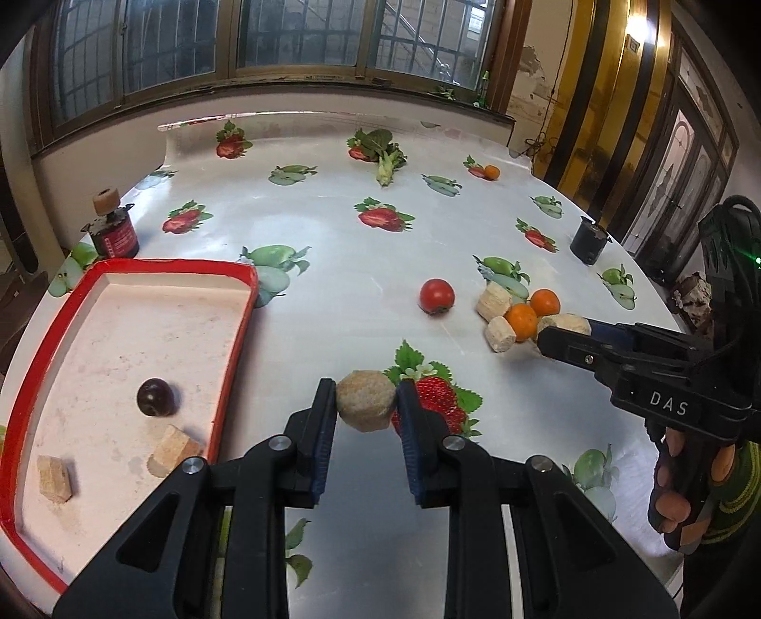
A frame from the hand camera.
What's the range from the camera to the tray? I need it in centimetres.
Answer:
20.6 cm
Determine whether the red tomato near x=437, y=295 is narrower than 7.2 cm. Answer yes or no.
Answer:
Yes
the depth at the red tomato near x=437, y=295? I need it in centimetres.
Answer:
24.5 cm
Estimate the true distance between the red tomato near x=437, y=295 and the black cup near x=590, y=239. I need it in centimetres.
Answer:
34.7 cm
